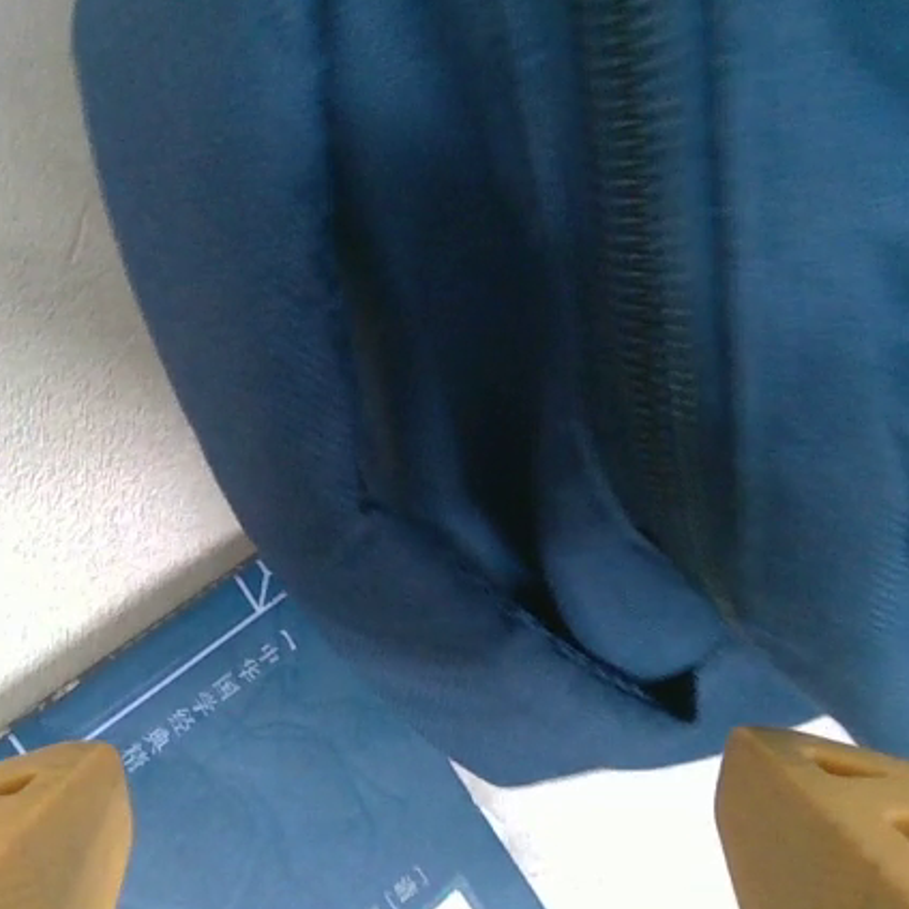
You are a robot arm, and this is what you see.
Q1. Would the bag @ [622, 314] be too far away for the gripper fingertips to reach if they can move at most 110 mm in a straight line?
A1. no

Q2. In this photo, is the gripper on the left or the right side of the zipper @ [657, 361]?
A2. left

